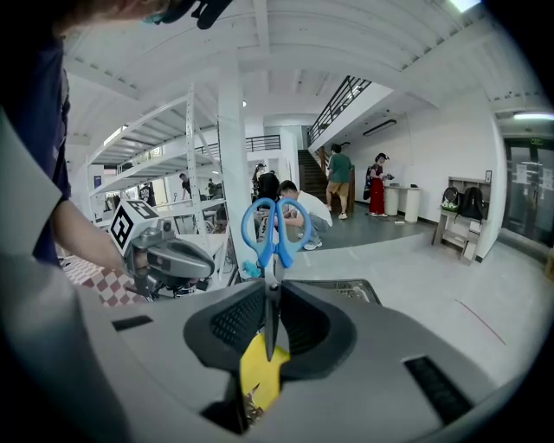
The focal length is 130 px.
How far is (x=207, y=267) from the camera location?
17.8cm

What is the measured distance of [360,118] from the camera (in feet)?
7.311

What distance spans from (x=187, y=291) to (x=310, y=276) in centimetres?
130.5

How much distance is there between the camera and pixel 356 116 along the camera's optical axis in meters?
2.244

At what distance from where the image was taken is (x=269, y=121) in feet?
19.506

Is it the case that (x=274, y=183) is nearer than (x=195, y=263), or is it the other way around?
(x=195, y=263)

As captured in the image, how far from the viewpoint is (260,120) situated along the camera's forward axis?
5.601 metres

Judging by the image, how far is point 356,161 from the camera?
3.988 metres

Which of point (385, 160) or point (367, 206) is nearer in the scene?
point (385, 160)

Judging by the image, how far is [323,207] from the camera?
1604 mm

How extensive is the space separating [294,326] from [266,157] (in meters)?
6.792

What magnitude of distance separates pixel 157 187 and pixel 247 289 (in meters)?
8.159

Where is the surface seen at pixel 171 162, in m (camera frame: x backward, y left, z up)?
(-0.871, 0.869, 0.471)

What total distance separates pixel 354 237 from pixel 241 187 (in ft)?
5.821

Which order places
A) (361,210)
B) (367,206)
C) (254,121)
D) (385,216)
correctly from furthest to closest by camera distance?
1. (254,121)
2. (367,206)
3. (361,210)
4. (385,216)

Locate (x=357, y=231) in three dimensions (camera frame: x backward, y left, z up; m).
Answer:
(-2.040, -1.415, -0.223)

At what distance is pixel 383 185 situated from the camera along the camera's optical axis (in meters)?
2.809

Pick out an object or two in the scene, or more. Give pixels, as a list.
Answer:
- scissors (274, 227)
